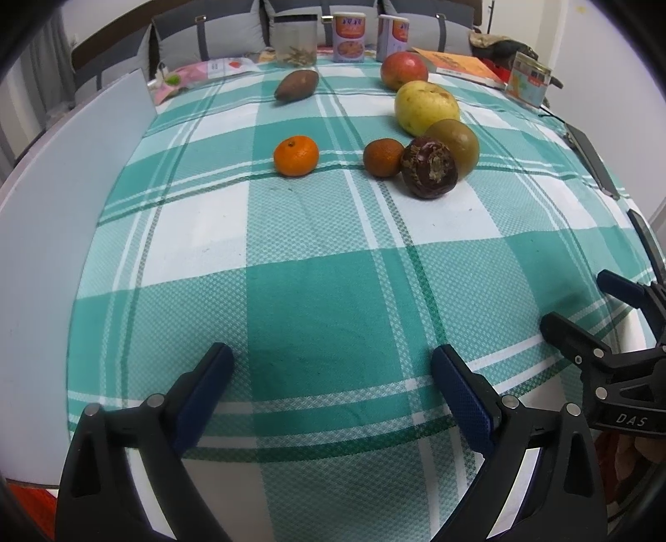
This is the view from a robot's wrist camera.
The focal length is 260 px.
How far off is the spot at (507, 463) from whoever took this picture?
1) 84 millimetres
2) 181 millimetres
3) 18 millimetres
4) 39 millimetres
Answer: 4) 39 millimetres
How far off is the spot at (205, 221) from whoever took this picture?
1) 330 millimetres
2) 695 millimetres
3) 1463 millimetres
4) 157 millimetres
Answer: 4) 157 millimetres
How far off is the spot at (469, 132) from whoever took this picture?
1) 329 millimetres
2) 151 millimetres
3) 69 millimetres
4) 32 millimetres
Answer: 2) 151 millimetres
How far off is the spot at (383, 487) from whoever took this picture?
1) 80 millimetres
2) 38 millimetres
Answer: 1) 80 millimetres
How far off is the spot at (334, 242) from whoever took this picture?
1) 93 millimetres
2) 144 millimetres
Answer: 2) 144 millimetres
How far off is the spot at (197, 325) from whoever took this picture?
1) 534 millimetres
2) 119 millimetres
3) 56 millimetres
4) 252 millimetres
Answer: 2) 119 millimetres
